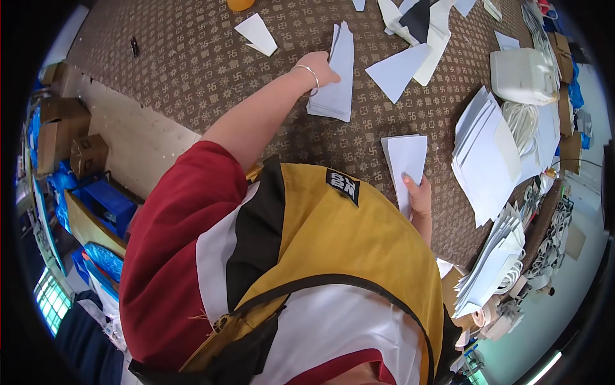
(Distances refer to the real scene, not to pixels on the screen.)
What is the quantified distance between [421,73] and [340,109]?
10.42 inches

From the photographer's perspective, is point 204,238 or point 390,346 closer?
point 204,238

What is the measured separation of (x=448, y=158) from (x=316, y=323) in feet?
1.880

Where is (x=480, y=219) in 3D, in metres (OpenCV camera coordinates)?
(0.655, 0.122, 0.582)

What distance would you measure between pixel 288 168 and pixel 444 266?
1881 mm

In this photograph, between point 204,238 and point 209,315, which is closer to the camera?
point 209,315

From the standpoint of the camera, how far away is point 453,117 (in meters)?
0.456

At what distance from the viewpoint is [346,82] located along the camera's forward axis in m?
0.398

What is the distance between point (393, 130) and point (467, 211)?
0.450 m

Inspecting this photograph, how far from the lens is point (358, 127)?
44.6cm

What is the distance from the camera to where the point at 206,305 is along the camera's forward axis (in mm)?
92

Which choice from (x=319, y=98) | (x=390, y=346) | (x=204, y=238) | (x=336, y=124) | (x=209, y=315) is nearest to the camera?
(x=209, y=315)

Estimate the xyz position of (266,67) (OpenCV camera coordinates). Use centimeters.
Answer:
(-11.5, -27.4, 37.6)

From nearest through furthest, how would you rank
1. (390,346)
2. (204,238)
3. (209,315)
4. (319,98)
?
(209,315), (204,238), (390,346), (319,98)

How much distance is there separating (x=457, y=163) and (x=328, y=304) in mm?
523

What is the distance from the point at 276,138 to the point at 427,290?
1.343ft

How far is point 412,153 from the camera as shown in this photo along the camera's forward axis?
1.388 feet

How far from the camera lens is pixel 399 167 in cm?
43.4

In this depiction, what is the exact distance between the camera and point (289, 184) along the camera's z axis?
0.644 feet

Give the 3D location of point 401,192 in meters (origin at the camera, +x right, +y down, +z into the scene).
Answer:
(0.207, 0.008, 0.452)

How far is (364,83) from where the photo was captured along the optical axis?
413mm

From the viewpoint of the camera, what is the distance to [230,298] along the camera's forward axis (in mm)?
103
